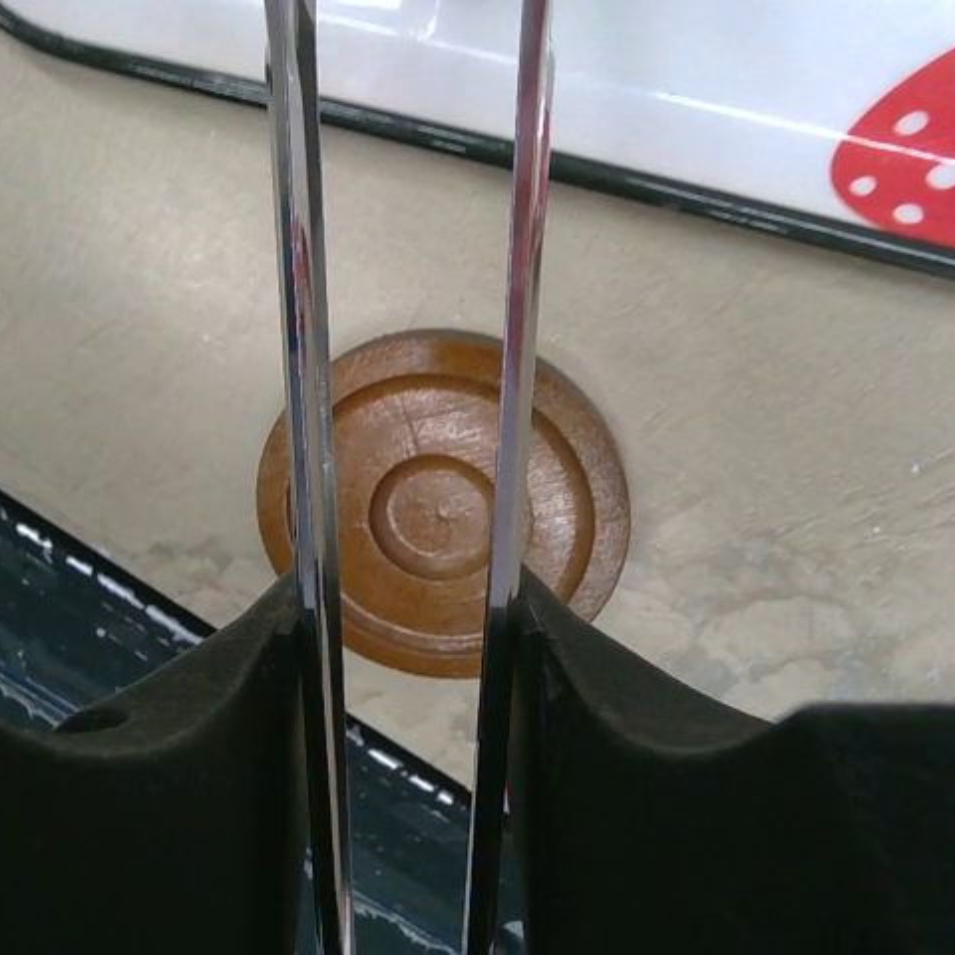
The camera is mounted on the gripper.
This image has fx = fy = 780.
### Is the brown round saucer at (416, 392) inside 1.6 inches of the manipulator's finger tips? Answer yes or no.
no

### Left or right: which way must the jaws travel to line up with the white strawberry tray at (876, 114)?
right

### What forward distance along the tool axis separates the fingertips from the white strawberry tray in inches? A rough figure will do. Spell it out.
four inches

